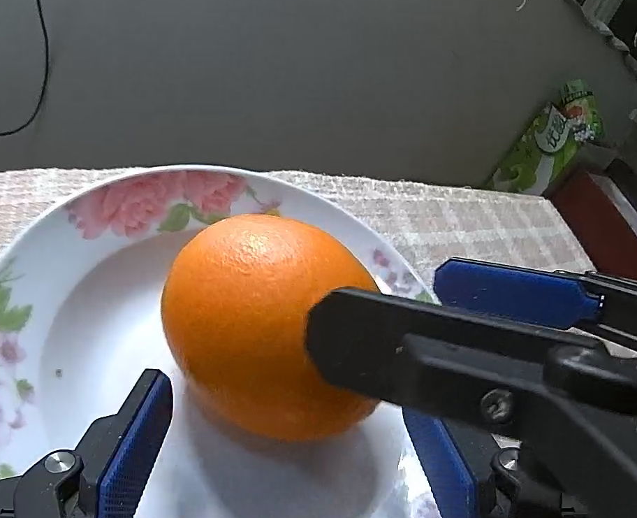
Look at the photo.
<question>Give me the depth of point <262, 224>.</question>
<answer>11.2 cm.</answer>
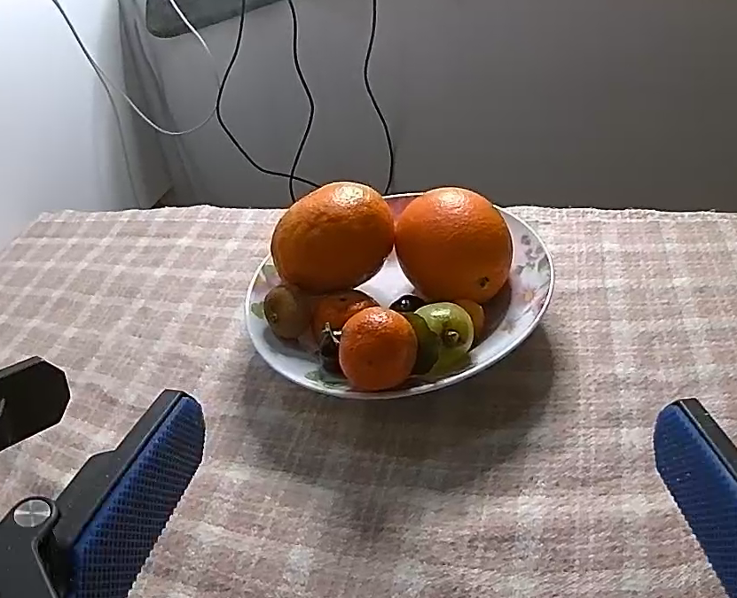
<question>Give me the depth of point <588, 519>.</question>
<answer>20.9 cm.</answer>
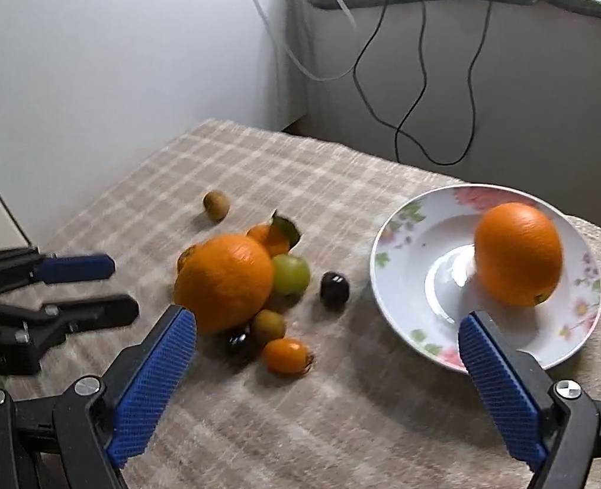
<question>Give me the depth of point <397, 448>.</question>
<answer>18.6 cm.</answer>
